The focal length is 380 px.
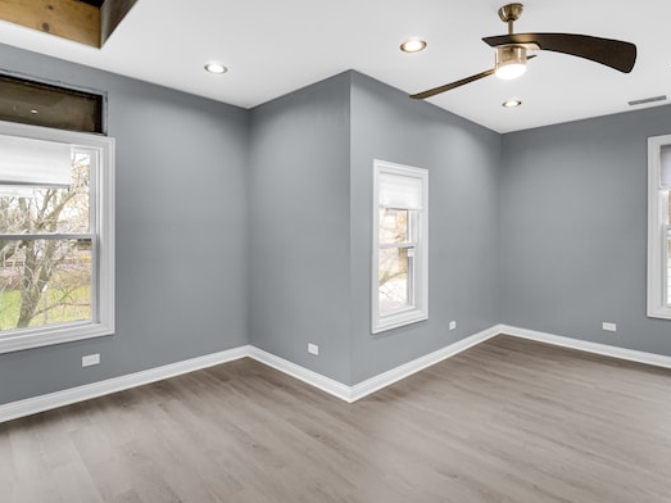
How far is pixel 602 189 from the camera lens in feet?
14.8

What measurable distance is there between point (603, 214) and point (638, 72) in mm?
1740

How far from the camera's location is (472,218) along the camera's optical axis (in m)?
4.79

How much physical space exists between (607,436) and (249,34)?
149 inches

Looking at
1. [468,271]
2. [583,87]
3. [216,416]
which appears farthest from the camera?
[468,271]

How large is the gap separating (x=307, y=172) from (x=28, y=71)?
2.27 metres

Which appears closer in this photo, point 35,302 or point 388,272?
point 35,302

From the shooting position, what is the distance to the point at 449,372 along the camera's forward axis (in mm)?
3870

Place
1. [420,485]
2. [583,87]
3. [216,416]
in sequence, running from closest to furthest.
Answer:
[420,485] < [216,416] < [583,87]

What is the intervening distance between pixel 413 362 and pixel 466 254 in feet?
5.20

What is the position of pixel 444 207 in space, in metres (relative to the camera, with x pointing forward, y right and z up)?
(4.31, 1.23, 0.50)

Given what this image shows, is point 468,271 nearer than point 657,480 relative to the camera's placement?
No

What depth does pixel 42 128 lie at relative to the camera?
2.98m

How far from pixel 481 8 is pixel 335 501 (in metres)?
2.97

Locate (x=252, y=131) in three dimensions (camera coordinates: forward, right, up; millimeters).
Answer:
(4264, -927, 1330)

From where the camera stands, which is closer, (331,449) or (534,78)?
(331,449)

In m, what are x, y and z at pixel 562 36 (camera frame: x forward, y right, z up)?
(1.86, 1.10, 1.04)

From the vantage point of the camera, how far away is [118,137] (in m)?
3.36

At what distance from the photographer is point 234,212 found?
421cm

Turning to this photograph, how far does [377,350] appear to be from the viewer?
3.50 meters

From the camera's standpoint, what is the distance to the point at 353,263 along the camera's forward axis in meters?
3.27

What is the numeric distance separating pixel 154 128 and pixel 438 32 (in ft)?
8.52

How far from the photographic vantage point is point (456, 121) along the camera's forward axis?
4466mm
